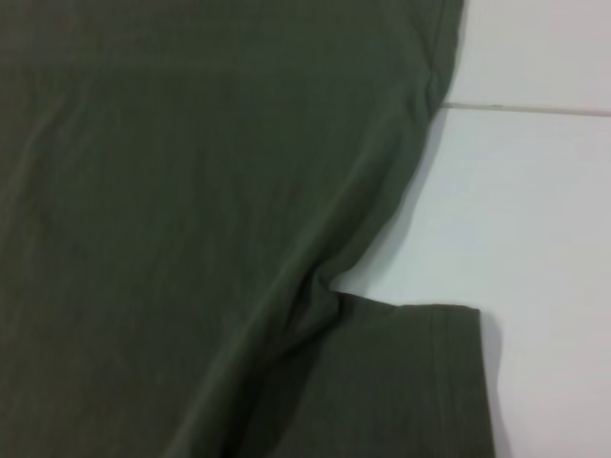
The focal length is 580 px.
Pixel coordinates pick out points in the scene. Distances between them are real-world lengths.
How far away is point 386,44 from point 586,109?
0.417 ft

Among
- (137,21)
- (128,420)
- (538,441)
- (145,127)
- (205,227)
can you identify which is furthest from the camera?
(137,21)

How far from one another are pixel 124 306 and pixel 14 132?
6.97 inches

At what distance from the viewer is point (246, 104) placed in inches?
14.31

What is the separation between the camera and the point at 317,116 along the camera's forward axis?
34.5cm

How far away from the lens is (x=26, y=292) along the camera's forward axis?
0.31 meters

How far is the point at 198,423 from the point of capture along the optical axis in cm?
23.7

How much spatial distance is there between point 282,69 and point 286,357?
0.653 ft

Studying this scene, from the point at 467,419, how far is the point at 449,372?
0.78 inches

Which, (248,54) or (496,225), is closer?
(496,225)

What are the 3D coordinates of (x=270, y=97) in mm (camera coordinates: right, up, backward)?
(-25, 84, -363)

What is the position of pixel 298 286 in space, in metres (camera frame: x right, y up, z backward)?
(-0.006, -0.026, -0.264)

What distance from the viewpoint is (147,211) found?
329 mm

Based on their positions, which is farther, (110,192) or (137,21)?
(137,21)

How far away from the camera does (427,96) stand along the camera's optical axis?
337 mm

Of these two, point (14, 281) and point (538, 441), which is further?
point (14, 281)

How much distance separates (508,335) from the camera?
0.25 m

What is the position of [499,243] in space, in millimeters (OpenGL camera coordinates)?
(90, -6, -276)

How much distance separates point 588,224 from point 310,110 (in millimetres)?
166

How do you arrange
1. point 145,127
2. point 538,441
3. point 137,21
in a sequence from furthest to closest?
point 137,21, point 145,127, point 538,441

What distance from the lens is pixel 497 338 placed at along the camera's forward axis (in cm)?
25.0

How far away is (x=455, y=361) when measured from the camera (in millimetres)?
244
